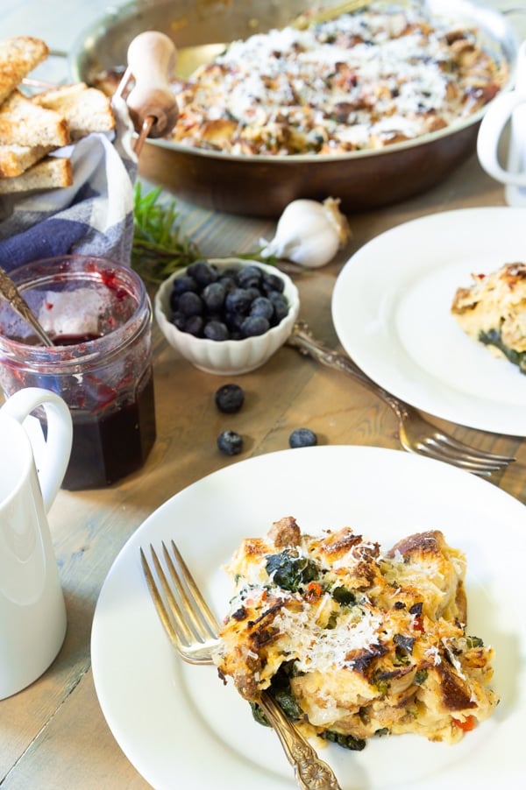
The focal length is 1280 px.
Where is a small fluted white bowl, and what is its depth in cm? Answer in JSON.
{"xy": [227, 349], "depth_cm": 75.5}
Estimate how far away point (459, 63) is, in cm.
101.7
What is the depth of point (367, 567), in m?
0.588
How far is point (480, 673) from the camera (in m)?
0.579
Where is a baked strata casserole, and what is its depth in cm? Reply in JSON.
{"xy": [357, 635], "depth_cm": 56.9}
